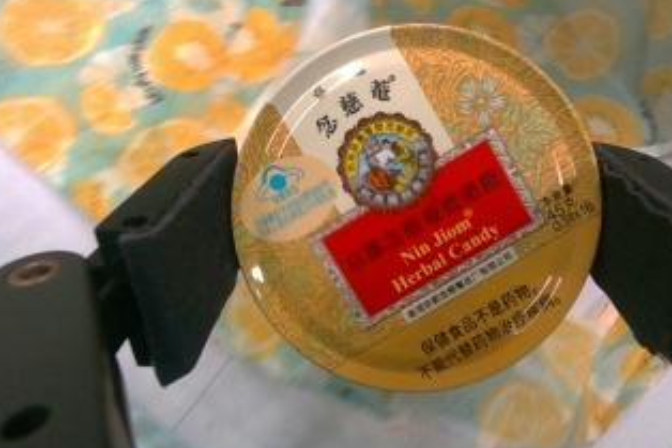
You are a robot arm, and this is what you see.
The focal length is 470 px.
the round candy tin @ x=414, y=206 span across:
2.5 inches.
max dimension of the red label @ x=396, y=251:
1.3 inches.
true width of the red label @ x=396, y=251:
0.5 inches.
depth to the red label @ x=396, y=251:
3.1 inches.
